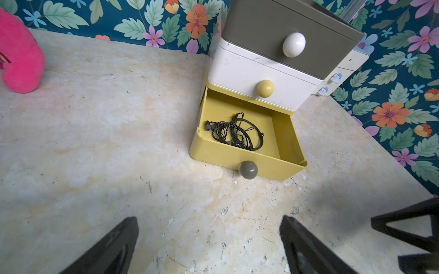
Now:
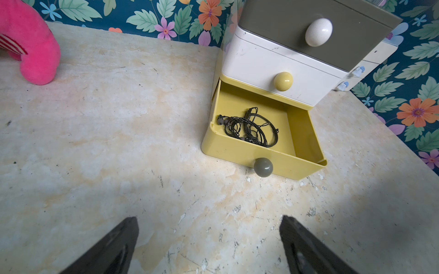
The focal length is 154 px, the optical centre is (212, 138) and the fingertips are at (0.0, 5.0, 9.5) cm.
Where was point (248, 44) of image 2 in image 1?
[231, 54]
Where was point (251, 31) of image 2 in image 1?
[234, 42]
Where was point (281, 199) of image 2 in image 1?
[266, 200]
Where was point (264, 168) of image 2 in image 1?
[249, 170]
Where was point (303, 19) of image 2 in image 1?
[280, 33]
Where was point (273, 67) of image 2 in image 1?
[255, 75]
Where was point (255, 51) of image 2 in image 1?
[238, 60]
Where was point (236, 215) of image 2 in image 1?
[223, 217]
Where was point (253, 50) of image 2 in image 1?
[236, 60]
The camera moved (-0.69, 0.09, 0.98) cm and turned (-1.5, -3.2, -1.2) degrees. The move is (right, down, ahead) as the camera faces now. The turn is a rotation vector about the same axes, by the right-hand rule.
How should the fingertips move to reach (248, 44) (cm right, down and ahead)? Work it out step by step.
In image 1: (231, 54)
Lens distortion: small
With the camera's turn undone = (231, 54) rotated by (1.5, 3.2, 1.2) degrees = (242, 48)
Shift in x = 242 − 248 = -6 px, too small to triangulate
Depth ≈ 22.6 cm
Right of the camera ≈ 5.3 cm
Down from the camera ≈ -12.9 cm
Offset = (right, down, depth) − fingertips = (5.3, -12.9, 22.6) − (0.0, 5.0, 9.5) = (5.3, -17.9, 13.1) cm
Between the fingers? no
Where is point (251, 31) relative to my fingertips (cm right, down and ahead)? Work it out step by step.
In image 1: (234, 42)
Lens distortion: small
With the camera's turn undone = (234, 42) rotated by (1.5, 3.2, 1.2) degrees = (245, 36)
Shift in x = 245 − 251 = -6 px, too small to triangulate
Depth ≈ 21.4 cm
Right of the camera ≈ 5.5 cm
Down from the camera ≈ -14.0 cm
Offset = (right, down, depth) − fingertips = (5.5, -14.0, 21.4) − (0.0, 5.0, 9.5) = (5.5, -19.0, 11.9) cm
Between the fingers? no
